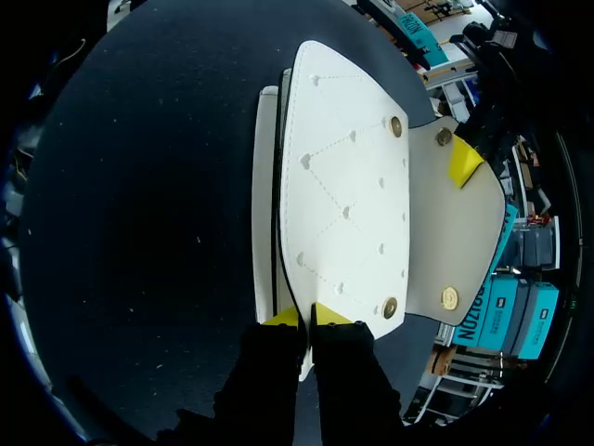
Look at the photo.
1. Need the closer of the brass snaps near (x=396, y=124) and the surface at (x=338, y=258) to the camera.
the surface at (x=338, y=258)
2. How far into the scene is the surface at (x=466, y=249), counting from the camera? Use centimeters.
about 11.7 cm
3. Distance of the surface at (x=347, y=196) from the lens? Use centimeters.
about 11.6 cm
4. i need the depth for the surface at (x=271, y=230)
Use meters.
about 0.125 m
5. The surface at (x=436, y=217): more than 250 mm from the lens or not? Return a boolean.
false
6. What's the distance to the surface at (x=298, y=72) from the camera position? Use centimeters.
about 8.3 cm
